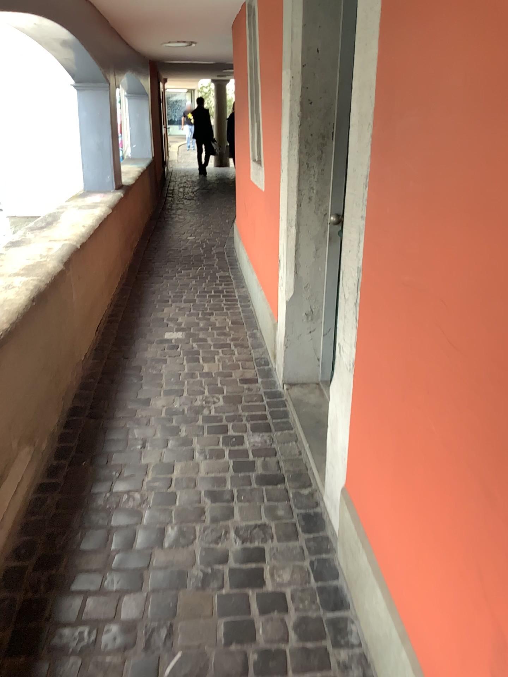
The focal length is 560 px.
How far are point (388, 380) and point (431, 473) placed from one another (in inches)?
10.7

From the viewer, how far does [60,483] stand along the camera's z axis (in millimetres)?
2113

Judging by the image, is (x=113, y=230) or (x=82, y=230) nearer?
(x=82, y=230)

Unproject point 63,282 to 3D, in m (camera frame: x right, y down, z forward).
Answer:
(-0.88, -0.22, 2.61)

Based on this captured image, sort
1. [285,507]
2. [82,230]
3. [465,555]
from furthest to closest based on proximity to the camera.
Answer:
[82,230], [285,507], [465,555]

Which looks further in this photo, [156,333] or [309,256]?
[156,333]

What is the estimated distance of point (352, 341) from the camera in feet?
5.40

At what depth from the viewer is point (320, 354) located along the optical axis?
106 inches

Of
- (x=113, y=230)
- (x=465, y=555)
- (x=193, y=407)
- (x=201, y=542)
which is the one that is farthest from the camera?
(x=113, y=230)

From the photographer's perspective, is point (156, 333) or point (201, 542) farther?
point (156, 333)

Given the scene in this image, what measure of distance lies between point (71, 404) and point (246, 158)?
79.3 inches

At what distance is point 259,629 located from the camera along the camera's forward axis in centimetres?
153

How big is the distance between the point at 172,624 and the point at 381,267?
1112 mm

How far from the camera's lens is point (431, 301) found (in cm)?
101

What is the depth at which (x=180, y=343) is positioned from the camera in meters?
3.32

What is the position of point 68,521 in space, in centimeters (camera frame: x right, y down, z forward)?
(-63, 65, 192)

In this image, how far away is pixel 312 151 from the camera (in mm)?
2410

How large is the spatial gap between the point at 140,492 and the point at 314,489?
0.65 m

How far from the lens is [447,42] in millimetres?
889

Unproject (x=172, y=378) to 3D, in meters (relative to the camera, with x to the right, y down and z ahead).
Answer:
(-0.42, 0.25, 2.92)

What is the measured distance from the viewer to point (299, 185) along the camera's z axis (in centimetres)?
244

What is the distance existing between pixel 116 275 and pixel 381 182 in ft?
10.5

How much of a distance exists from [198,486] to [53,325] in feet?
3.05
